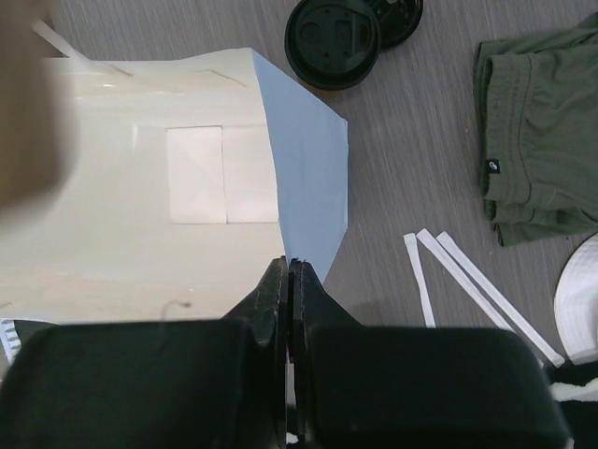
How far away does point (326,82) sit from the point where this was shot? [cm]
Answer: Looks like 33.6 centimetres.
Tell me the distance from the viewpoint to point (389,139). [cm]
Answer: It's about 43.7 centimetres away.
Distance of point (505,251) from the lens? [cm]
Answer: Roughly 45.6 centimetres.
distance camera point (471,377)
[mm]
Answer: Estimated at 32 millimetres.
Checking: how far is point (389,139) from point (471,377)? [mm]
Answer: I get 431 millimetres.
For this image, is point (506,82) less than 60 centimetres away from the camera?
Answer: Yes
